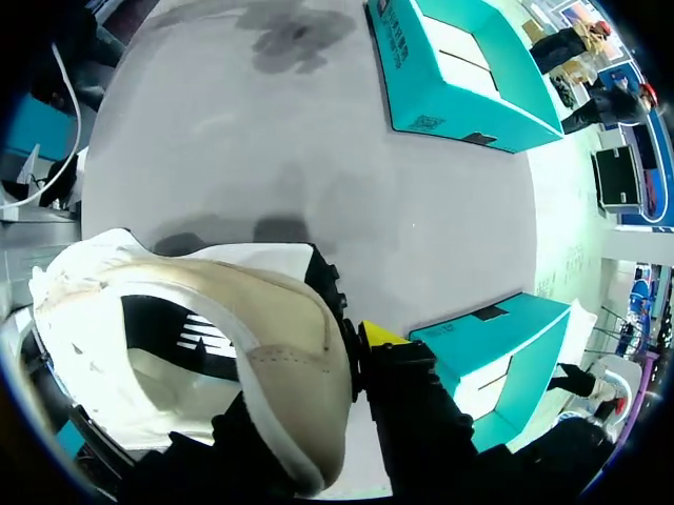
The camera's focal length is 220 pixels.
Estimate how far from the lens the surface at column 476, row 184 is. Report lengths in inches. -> That's 13 in.
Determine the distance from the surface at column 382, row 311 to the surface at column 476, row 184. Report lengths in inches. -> I'd say 11 in.
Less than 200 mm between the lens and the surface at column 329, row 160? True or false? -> False
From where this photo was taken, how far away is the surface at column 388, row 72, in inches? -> The surface at column 388, row 72 sits about 11 in away.
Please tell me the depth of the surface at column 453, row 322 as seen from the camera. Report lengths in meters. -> 0.32 m, roughly.
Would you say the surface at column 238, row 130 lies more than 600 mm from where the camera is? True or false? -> False
